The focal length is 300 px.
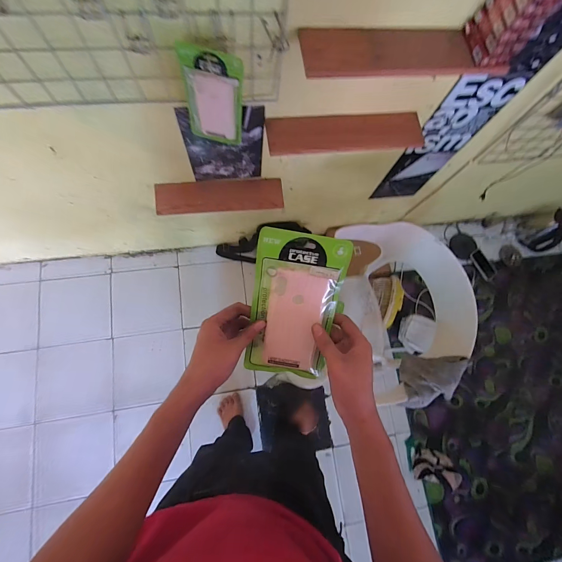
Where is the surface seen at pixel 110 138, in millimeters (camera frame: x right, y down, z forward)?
(-419, -350, 741)

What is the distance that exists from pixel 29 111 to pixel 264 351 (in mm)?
707

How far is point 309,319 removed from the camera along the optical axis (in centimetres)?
39.8

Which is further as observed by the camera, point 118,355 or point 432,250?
point 118,355

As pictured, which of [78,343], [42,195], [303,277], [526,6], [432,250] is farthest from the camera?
[78,343]

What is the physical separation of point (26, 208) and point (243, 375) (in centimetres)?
100.7

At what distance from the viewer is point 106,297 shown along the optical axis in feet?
4.413

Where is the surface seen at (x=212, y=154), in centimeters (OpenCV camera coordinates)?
(-18.6, -34.6, 82.3)

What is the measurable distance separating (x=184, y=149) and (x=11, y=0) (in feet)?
1.301

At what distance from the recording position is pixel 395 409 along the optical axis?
4.385 ft

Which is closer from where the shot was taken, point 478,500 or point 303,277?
point 303,277

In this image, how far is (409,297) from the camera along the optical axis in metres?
1.495

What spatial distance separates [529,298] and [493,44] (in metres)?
1.428

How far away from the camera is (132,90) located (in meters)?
0.616

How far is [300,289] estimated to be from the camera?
38.0 cm

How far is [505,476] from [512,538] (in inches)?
9.76

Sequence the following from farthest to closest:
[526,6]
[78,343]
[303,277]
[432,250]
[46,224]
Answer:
[78,343], [46,224], [432,250], [526,6], [303,277]

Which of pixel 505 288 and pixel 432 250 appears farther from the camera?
pixel 505 288

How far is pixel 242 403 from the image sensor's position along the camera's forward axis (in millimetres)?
1291

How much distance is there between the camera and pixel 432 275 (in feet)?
2.766

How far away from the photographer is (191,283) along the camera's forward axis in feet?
4.555

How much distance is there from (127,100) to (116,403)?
1147 millimetres

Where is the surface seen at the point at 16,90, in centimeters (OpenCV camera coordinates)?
(-50.6, -36.5, 57.7)
